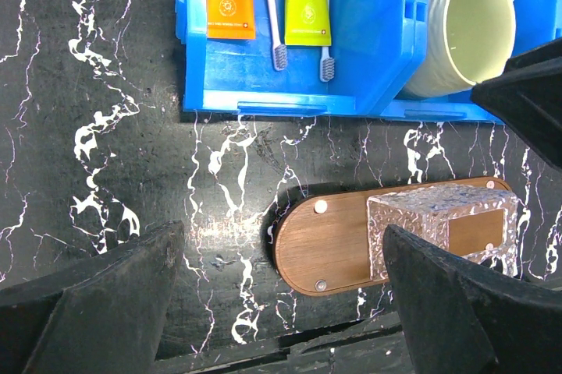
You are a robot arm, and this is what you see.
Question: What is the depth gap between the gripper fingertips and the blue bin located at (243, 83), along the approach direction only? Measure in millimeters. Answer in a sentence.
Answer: For the fingertips to be even with the blue bin located at (243, 83), the arm must advance 188 millimeters.

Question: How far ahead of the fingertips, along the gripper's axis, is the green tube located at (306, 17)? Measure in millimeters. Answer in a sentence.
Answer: The fingertips would come level with the green tube located at (306, 17) after a forward move of 230 millimeters.

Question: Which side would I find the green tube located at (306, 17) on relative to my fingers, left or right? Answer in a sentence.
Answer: Relative to my fingers, the green tube located at (306, 17) is on my right.

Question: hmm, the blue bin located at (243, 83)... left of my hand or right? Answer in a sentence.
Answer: To center on the blue bin located at (243, 83), the arm must translate left.

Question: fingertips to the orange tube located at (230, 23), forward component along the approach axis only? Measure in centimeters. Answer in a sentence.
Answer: In the gripper's forward direction, the gap from the tips to the orange tube located at (230, 23) measures 20.6 centimeters.

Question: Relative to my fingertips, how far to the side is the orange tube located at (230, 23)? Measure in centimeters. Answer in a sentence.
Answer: Relative to the jaws, the side-to-side position of the orange tube located at (230, 23) is 4.6 centimeters to the left.

